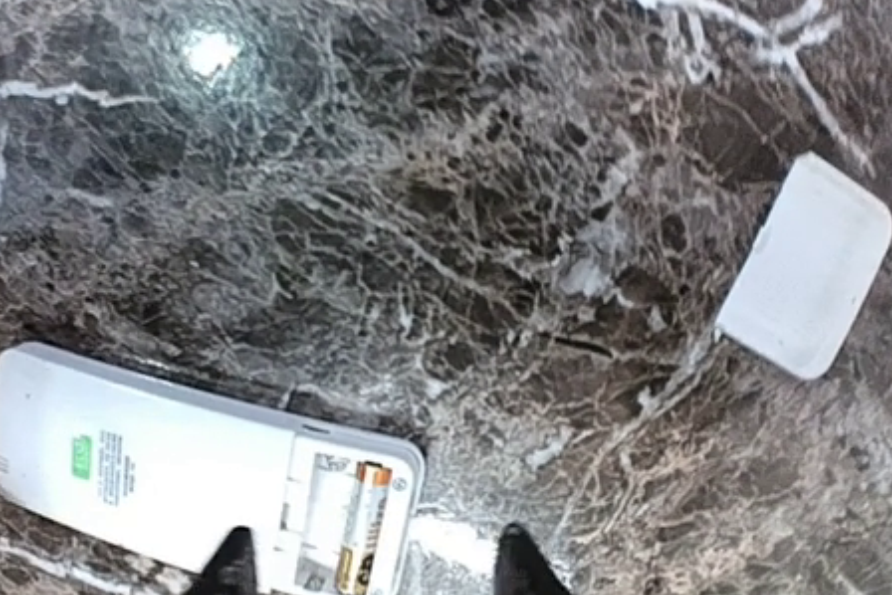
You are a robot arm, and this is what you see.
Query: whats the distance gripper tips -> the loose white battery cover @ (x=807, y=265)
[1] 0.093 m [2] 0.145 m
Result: [2]
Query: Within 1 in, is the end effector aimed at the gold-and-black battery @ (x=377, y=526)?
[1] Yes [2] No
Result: [2]
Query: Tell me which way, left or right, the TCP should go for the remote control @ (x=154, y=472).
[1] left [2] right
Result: [1]
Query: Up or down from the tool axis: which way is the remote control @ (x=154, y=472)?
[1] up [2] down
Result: [2]
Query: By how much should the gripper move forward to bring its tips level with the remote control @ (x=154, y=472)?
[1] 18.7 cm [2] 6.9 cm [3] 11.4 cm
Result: [2]
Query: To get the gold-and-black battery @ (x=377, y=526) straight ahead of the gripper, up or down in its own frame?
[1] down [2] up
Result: [1]
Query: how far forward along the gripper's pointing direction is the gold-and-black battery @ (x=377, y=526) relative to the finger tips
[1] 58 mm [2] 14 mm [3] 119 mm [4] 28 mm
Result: [1]
